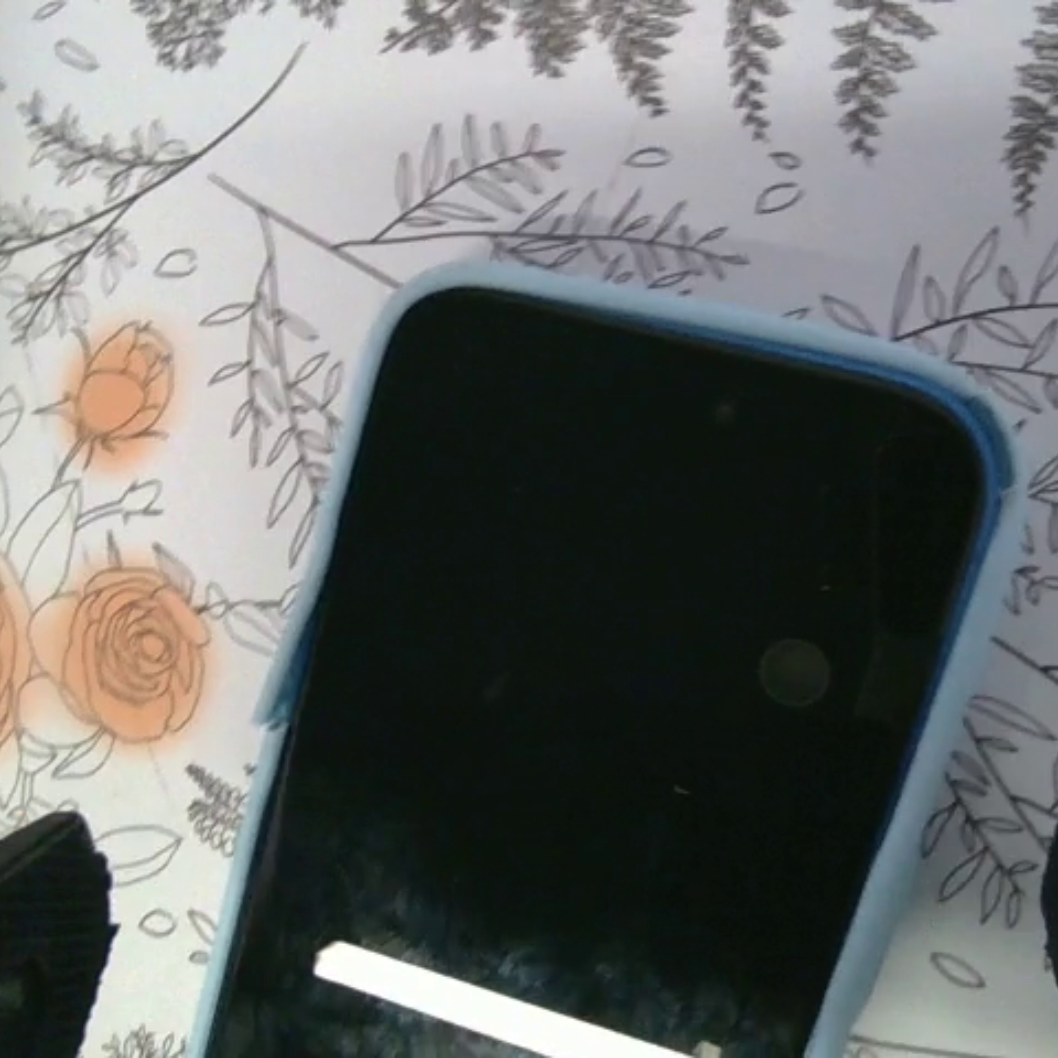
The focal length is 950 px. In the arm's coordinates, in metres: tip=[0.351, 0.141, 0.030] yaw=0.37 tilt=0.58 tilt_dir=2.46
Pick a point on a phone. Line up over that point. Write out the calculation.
Phone: at (640, 616)
Where the gripper would land: (612, 847)
Error right in the image: about 0.004 m
Error up in the image: about 0.025 m
Image right, in the arm's axes = (cos(yaw), sin(yaw)) = (cos(0.37), sin(0.37)) = (0.932, 0.362)
Image up, in the arm's axes = (-sin(yaw), cos(yaw)) = (-0.362, 0.932)
Move = error right * image right + error up * image up = 0.004 * (0.932, 0.362) + 0.025 * (-0.362, 0.932) = (-0.005, 0.025) m
Goal = tip + move = (0.351, 0.141) + (-0.005, 0.025) = (0.346, 0.166) m
Length of the move = sqrt((-0.005)^2 + 0.025^2) = 0.025 m
Already lined up (within 0.02 m)? 0.025 >= 0.02, so no
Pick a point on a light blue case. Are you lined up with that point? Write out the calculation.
Light blue case: at (776, 336)
Where the gripper would land: (612, 847)
Error right in the image: about 0.019 m
Error up in the image: about 0.056 m
Image right, in the arm's axes = (cos(yaw), sin(yaw)) = (cos(0.37), sin(0.37)) = (0.932, 0.362)
Image up, in the arm's axes = (-sin(yaw), cos(yaw)) = (-0.362, 0.932)
Move = error right * image right + error up * image up = 0.019 * (0.932, 0.362) + 0.056 * (-0.362, 0.932) = (-0.003, 0.059) m
Goal = tip + move = (0.351, 0.141) + (-0.003, 0.059) = (0.348, 0.200) m
Length of the move = sqrt((-0.003)^2 + 0.059^2) = 0.059 m
Lined up (within 0.02 m)? 0.059 >= 0.02, so no
